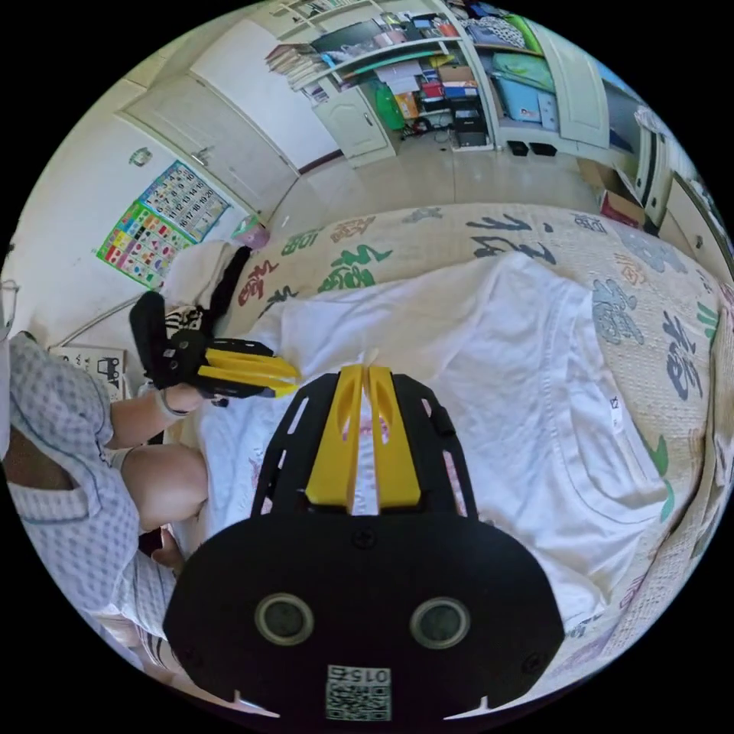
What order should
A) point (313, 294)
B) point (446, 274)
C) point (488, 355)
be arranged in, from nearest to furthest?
1. point (488, 355)
2. point (446, 274)
3. point (313, 294)

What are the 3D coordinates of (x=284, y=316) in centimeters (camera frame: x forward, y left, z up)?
(30.5, 12.7, 8.8)

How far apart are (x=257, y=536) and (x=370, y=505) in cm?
17.7

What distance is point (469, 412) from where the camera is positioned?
18.0 centimetres

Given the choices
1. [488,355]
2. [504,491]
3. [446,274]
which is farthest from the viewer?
[446,274]

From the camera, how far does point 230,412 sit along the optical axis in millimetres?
324

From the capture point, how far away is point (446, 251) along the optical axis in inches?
9.78

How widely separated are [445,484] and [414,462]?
0.041 feet

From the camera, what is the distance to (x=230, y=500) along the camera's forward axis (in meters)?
0.273

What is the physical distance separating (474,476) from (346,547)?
6.47 inches

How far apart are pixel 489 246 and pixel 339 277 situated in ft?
0.719

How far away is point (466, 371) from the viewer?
0.192m

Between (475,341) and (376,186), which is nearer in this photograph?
(475,341)

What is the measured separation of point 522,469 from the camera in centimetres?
14.5

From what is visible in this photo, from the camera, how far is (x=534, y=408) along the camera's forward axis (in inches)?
6.07

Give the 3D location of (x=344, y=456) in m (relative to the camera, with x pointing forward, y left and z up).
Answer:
(0.071, 0.008, -0.029)

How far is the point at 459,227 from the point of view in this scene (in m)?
0.251

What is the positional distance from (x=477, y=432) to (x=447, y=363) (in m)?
0.071

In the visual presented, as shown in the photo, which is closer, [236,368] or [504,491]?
[504,491]

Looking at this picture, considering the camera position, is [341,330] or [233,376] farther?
[341,330]

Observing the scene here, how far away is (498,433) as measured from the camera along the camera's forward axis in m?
0.163

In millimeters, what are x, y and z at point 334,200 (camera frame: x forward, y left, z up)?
(1317, 251, 1324)

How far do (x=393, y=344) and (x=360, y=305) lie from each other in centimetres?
7.6
